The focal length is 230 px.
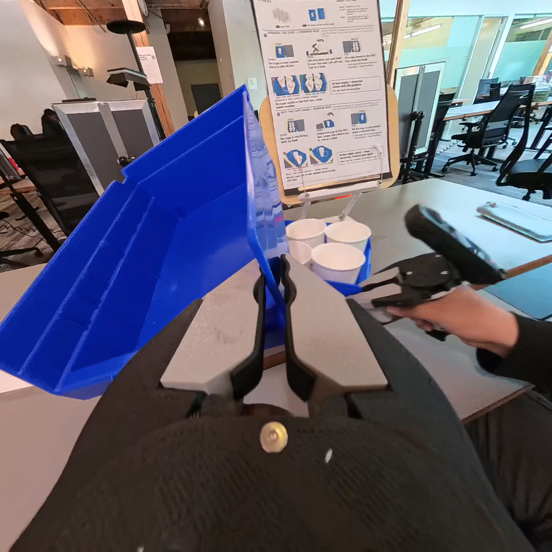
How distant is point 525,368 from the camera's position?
271 mm

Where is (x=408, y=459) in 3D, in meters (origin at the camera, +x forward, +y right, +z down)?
(0.047, 0.027, 0.037)

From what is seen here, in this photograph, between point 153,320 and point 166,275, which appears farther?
point 166,275

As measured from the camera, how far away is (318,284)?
0.103m

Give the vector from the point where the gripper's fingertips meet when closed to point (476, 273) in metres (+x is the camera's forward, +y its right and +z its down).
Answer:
(0.112, 0.229, 0.012)

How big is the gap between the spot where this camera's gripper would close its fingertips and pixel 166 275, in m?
0.204

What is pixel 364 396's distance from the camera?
0.062 m

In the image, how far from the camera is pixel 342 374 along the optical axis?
0.219 ft

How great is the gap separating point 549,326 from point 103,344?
47.4 centimetres

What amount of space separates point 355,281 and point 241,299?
1.148 feet

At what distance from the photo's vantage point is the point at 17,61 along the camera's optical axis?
428.7cm

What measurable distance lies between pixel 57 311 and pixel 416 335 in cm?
46.7

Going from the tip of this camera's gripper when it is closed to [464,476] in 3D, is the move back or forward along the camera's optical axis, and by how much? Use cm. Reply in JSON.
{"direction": "back", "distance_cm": 10.5}

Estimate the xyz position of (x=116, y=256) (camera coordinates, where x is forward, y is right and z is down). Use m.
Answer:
(0.260, -0.179, -0.022)

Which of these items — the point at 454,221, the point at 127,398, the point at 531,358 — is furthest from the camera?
the point at 454,221

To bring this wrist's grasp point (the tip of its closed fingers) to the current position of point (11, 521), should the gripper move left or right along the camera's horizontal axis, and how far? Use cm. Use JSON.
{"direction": "left", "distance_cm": 28.4}

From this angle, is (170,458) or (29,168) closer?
(170,458)

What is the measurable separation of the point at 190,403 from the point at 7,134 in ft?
23.944

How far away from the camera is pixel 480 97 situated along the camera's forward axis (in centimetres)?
460.4

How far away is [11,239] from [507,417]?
14.664 feet

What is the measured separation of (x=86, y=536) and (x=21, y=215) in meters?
5.190

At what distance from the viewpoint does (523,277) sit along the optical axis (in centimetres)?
47.9

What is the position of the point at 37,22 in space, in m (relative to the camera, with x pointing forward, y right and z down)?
(4.420, -4.546, -4.842)

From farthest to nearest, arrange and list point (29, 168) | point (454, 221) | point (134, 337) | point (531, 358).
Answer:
point (29, 168), point (454, 221), point (531, 358), point (134, 337)

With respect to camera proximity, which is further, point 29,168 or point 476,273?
point 29,168

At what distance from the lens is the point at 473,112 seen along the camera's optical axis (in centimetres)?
290.8

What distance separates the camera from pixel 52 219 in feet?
10.674
